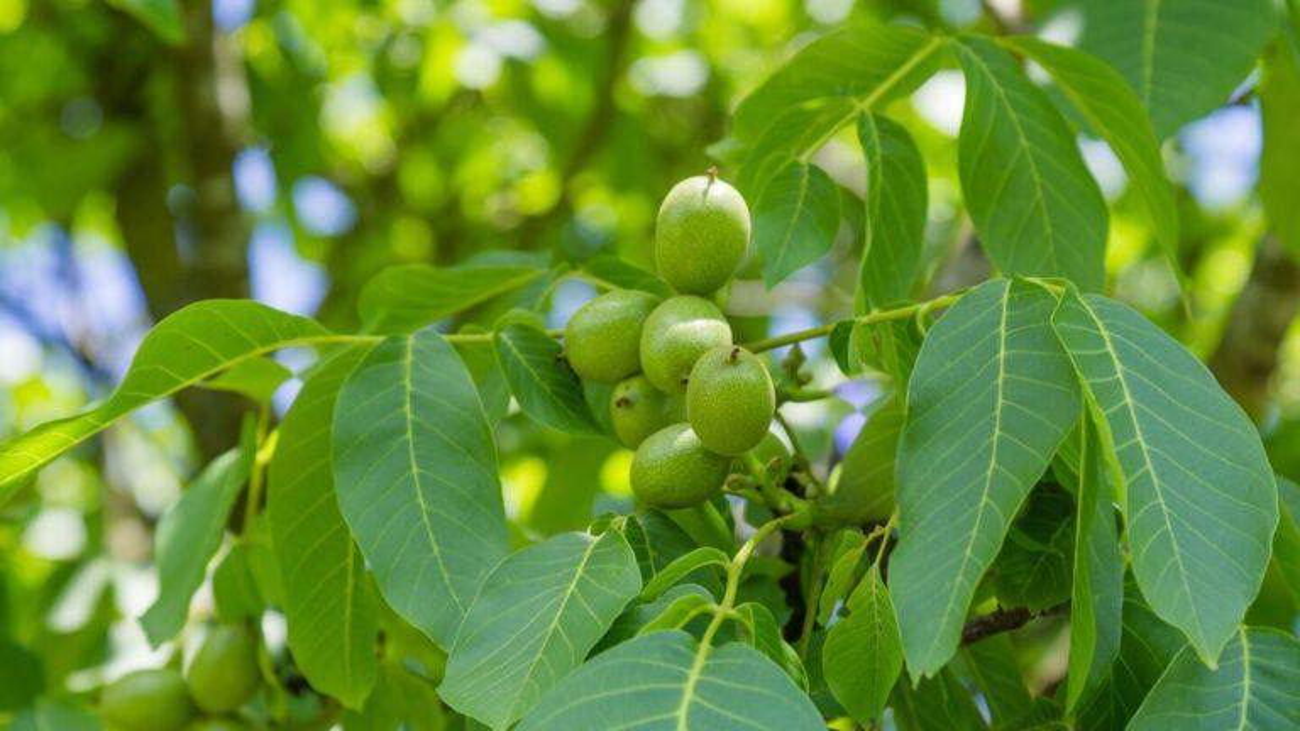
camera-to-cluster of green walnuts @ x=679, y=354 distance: 89 centimeters
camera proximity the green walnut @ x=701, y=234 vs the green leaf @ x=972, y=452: the green leaf
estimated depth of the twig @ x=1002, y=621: 92 centimeters
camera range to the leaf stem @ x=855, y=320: 89 centimeters
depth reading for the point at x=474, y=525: 86 centimeters
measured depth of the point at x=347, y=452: 88 centimeters
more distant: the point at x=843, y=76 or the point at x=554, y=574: the point at x=843, y=76
